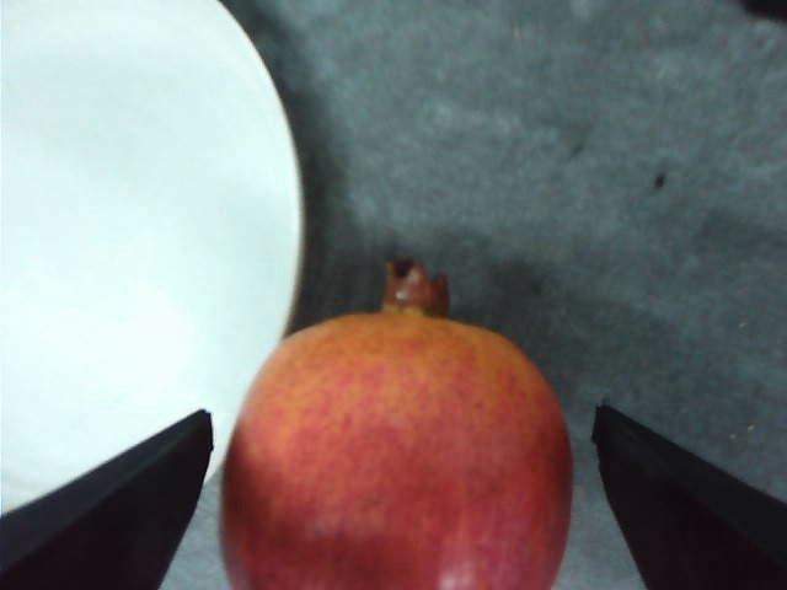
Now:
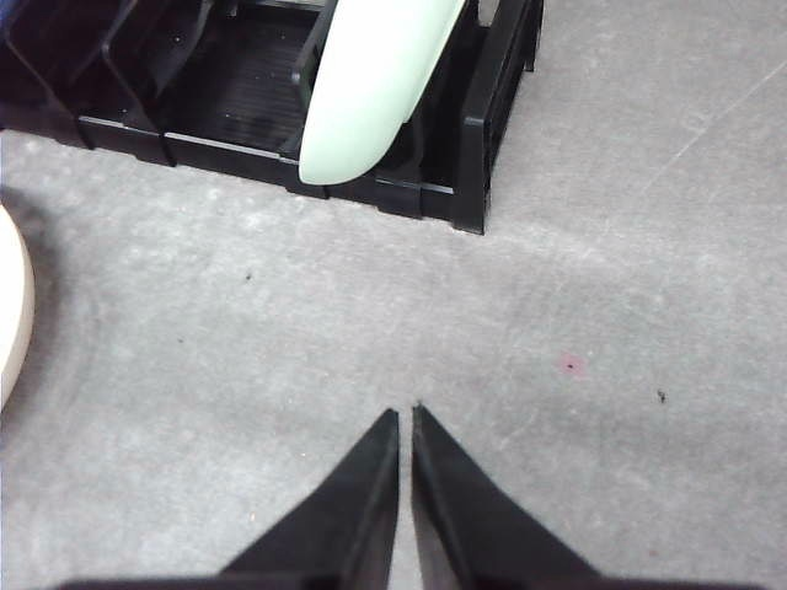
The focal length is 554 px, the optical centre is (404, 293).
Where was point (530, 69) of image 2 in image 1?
out of view
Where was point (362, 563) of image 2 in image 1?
on the gripper
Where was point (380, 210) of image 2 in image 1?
out of view
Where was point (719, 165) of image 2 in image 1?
out of view
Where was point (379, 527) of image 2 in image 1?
on the gripper
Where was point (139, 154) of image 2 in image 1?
out of view
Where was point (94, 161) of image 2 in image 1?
out of view
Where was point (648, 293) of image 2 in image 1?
out of view
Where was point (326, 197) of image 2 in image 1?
out of view
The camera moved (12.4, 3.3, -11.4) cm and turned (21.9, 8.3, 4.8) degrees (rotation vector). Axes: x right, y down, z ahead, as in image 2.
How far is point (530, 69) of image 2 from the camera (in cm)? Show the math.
Same point in image 1: out of view, so can't triangulate
Depth ≈ 30.6 cm
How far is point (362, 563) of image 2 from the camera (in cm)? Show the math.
Same point in image 1: it moves with the camera, so can't triangulate
Depth ≈ 7.3 cm
